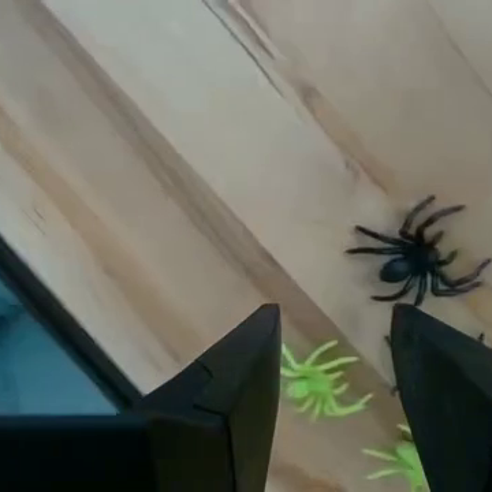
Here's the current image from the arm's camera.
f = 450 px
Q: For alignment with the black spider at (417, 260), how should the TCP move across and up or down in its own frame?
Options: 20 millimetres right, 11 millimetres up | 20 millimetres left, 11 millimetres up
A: 20 millimetres right, 11 millimetres up
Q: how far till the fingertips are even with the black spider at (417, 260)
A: 12 millimetres
